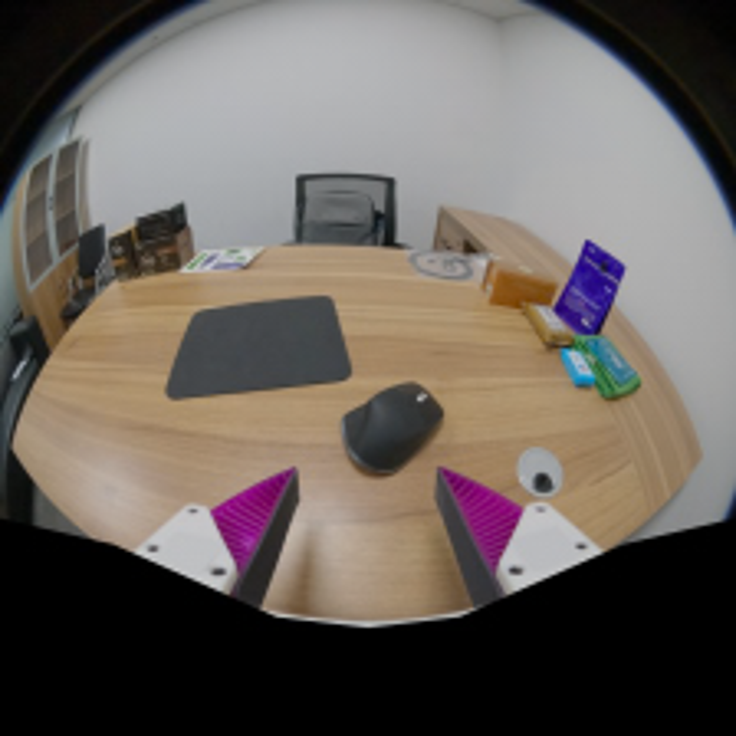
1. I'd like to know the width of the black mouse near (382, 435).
Approximately 6.4 cm
